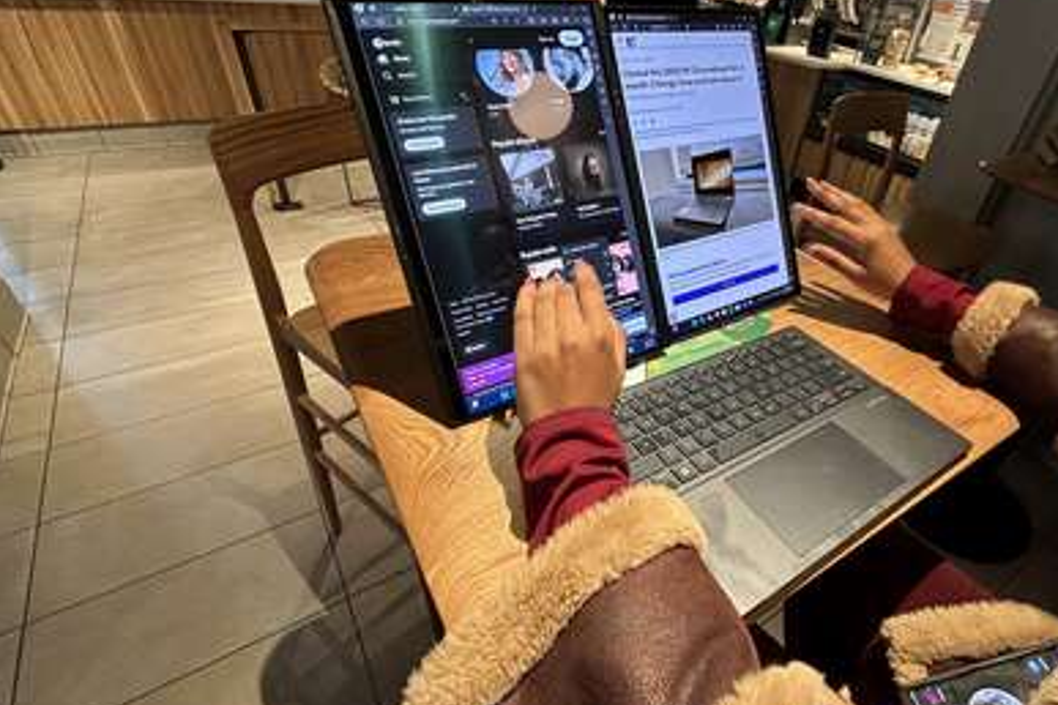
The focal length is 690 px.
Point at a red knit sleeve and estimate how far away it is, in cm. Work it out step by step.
Position in the image: (567, 468)
Opposite edges: (529, 542), (605, 411)
Apparent span = sqrt((605 - 529)^2 + (542 - 411)^2) = 151 px
Real span ≈ 10.1 cm
Depth = focal length * real span / apparent span = 690 * 10.1 / 151 = 46.2 cm
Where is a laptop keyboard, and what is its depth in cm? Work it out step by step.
Position in the image: (731, 405)
Opposite edges: (627, 446), (846, 362)
Apparent span = sqrt((846 - 627)^2 + (446 - 362)^2) = 235 px
Real span ≈ 20.0 cm
Depth = focal length * real span / apparent span = 690 * 20.0 / 235 = 58.7 cm
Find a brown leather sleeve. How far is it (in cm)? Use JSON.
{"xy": [1048, 364], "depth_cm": 64.1}
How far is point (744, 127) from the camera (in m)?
0.674
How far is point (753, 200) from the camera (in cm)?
69.3
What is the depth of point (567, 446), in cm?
45.8
